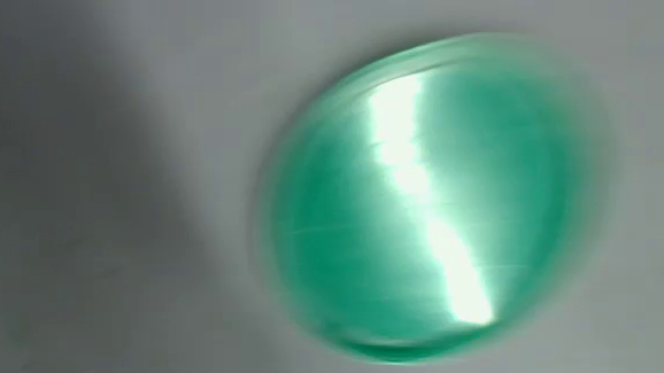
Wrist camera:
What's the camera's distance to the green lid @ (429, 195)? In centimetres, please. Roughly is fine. 20 cm
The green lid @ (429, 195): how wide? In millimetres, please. 98 mm
